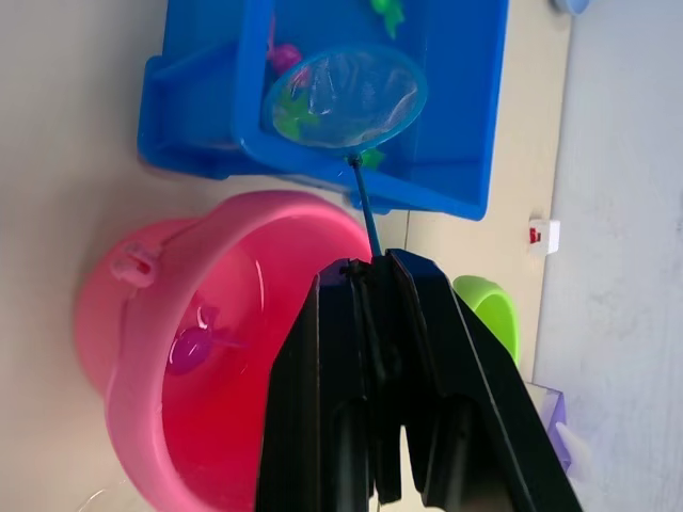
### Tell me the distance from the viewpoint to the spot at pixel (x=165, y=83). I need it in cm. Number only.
18.2

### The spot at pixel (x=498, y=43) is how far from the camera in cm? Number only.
27.5

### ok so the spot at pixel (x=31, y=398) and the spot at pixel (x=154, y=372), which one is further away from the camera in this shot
spot at pixel (x=31, y=398)

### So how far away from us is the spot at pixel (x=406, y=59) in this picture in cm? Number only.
17.3

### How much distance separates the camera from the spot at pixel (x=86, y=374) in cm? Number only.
17.9

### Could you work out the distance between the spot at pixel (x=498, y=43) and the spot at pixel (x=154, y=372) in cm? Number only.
28.3

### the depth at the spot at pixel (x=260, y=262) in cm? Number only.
20.9

